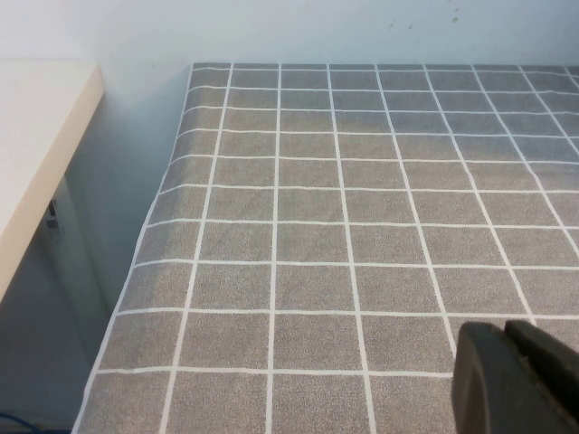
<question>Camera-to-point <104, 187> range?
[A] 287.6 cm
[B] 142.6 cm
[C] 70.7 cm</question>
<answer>[C]</answer>
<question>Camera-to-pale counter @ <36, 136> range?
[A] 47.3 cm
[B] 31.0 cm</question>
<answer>[A]</answer>
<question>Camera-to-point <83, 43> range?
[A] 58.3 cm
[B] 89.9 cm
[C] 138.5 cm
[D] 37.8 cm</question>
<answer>[A]</answer>
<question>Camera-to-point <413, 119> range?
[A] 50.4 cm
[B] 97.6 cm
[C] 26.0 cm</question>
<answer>[A]</answer>
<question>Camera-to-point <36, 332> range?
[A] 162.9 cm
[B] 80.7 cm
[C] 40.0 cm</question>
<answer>[B]</answer>
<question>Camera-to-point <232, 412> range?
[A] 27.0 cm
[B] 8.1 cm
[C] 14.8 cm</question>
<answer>[A]</answer>
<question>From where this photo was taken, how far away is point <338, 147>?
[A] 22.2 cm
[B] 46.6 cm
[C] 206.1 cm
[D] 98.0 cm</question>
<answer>[B]</answer>
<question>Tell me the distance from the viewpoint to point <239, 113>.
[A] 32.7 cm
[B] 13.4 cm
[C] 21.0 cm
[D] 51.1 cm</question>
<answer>[D]</answer>
